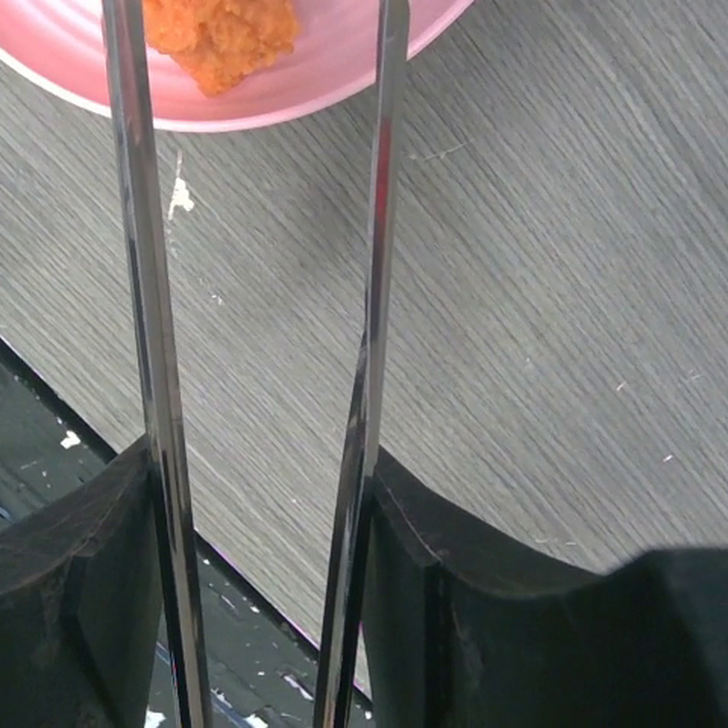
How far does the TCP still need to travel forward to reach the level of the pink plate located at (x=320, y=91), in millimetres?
92 millimetres
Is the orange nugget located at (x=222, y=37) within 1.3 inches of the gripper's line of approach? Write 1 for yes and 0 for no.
0
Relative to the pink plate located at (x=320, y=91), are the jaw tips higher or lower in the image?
lower
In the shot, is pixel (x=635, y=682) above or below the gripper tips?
below
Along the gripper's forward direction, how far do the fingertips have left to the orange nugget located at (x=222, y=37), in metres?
0.093 metres
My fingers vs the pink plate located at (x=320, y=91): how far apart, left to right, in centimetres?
right: 1.6 centimetres
